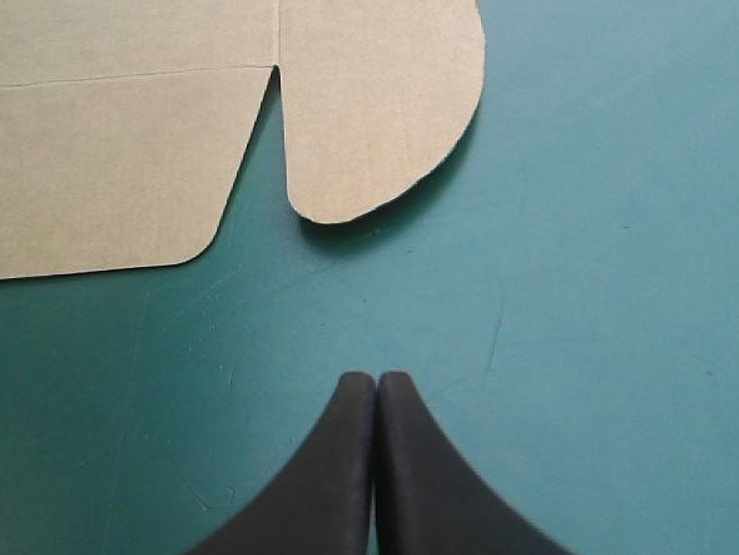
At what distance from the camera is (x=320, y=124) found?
0.840 ft

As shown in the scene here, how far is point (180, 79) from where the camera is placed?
27.5 centimetres

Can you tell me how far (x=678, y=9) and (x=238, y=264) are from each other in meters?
0.228

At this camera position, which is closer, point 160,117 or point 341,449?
point 341,449

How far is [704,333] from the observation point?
223 millimetres

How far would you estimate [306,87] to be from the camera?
0.265m

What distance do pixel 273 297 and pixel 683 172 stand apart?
16.9cm

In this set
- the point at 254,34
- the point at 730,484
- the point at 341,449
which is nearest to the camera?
the point at 341,449

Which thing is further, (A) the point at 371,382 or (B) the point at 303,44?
(B) the point at 303,44

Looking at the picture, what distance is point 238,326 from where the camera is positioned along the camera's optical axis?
0.234 metres

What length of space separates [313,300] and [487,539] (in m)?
0.173

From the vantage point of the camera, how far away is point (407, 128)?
25.2cm

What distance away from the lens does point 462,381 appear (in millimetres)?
221

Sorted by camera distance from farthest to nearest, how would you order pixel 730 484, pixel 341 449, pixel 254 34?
pixel 254 34
pixel 730 484
pixel 341 449

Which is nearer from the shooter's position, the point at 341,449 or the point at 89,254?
the point at 341,449

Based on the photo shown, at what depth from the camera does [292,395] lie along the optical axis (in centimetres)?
22.5

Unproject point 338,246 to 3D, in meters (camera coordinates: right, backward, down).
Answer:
(-0.012, -0.243, -0.012)

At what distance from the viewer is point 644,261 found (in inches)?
9.21

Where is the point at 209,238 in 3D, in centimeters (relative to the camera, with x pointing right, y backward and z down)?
(-6.4, -24.6, -1.6)

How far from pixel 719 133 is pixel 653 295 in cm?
8.0

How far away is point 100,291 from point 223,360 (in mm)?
58

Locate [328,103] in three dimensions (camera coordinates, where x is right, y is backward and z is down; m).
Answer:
(-0.017, -0.260, -0.074)

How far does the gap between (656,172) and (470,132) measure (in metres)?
0.075
